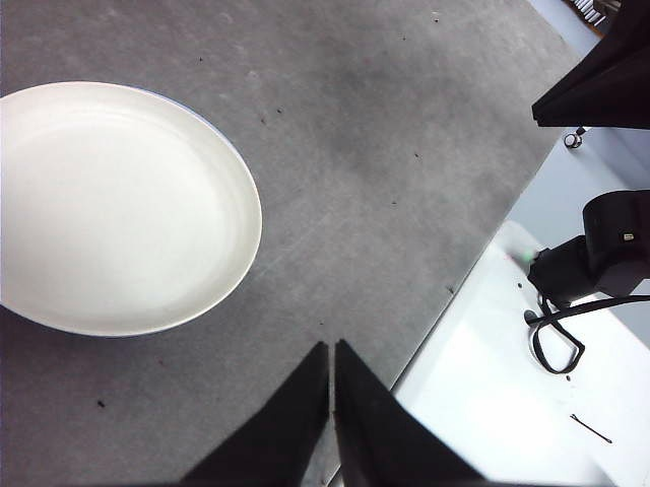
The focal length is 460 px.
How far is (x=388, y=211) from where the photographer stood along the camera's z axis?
0.470 meters

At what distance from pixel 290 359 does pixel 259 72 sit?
286 mm

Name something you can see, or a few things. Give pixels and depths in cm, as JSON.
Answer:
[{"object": "white plate", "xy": [113, 203], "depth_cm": 32.0}]

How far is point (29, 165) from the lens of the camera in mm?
301

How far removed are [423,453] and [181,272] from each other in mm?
280

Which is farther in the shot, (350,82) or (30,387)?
(350,82)

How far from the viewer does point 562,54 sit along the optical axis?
2.642ft

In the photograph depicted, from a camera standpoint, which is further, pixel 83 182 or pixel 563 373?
pixel 563 373

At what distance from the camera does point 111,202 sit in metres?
0.319

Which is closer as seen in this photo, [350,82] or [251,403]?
[251,403]

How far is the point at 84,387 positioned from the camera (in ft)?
0.952

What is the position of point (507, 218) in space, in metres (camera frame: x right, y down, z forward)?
(0.209, -0.031, 0.553)

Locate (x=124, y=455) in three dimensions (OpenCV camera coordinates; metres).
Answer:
(-0.128, 0.130, 0.286)

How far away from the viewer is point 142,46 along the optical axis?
1.357ft

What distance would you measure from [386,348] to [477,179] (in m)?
0.264

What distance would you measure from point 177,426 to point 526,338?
0.351m

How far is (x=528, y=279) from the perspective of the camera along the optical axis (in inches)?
20.55

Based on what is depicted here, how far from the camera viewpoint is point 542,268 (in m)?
0.518
